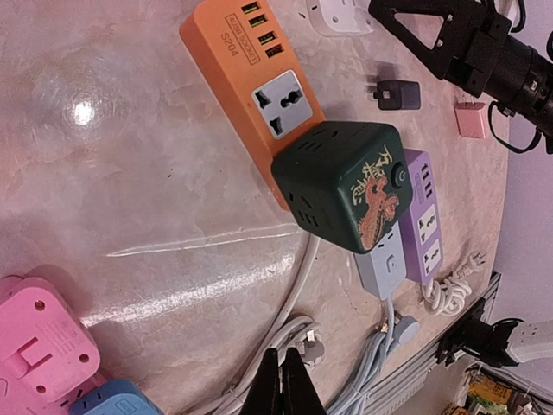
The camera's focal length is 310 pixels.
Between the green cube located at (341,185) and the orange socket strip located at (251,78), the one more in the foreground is the green cube.
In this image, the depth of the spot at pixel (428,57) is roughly 187 millimetres.
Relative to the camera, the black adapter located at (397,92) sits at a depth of 243 millimetres.
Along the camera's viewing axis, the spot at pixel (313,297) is 273 millimetres out.
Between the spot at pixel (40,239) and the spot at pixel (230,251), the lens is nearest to the spot at pixel (40,239).
